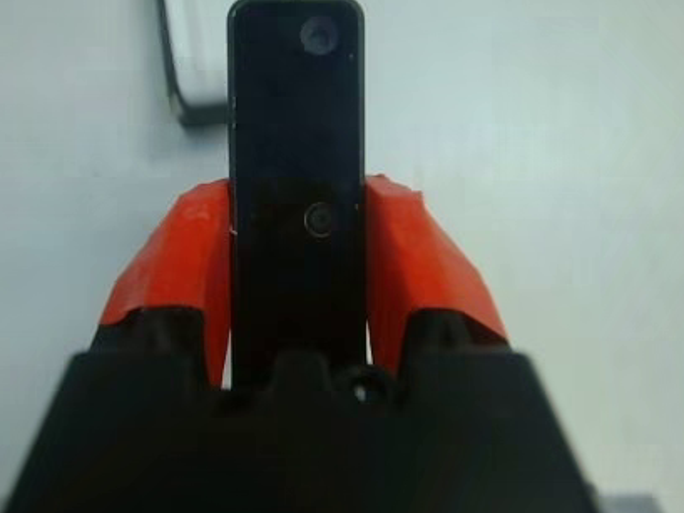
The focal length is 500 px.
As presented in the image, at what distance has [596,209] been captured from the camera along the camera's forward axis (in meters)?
0.18

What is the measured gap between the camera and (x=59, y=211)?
0.16 metres

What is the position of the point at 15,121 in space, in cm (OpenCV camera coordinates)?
(-11.4, -4.8, 16.3)

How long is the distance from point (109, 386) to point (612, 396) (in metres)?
0.16

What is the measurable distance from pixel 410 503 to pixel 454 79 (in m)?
0.16

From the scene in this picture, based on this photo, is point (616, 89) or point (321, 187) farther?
point (616, 89)

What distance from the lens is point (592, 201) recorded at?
0.18 meters

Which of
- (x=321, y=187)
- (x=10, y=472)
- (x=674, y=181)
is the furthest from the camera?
(x=674, y=181)

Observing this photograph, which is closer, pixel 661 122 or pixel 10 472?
pixel 10 472

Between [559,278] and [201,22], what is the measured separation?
0.474 feet

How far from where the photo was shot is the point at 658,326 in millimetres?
175

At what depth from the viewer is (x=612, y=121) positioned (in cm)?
18.5

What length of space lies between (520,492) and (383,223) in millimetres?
57

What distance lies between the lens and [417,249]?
0.09 meters

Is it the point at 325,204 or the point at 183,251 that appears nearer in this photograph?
the point at 183,251

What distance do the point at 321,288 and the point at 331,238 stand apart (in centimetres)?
1.1

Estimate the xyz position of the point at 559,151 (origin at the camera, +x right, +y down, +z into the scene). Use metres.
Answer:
(0.076, -0.037, 0.181)

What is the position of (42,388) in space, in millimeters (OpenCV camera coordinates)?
(-95, 42, 152)

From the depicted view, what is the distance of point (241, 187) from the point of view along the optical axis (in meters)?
0.11

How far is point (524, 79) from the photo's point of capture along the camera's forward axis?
0.605ft

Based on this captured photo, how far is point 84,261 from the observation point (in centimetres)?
15.9

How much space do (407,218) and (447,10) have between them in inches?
4.93

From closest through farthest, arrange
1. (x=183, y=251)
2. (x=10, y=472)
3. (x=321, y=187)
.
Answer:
1. (x=183, y=251)
2. (x=321, y=187)
3. (x=10, y=472)
